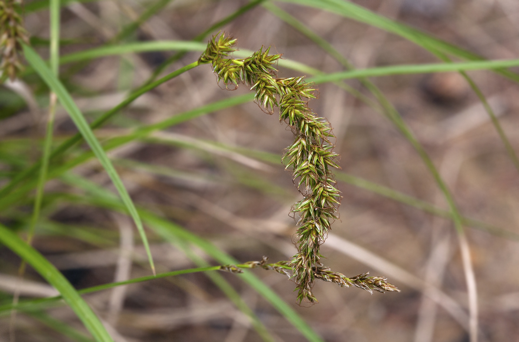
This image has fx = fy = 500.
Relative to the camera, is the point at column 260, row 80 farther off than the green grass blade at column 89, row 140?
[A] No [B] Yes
A
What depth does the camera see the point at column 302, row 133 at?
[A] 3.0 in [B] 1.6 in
A
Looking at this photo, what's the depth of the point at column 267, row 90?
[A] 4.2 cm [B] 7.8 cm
B
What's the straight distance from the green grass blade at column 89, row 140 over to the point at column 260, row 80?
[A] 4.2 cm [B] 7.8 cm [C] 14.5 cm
A
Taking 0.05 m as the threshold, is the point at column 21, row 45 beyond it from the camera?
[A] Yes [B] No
A
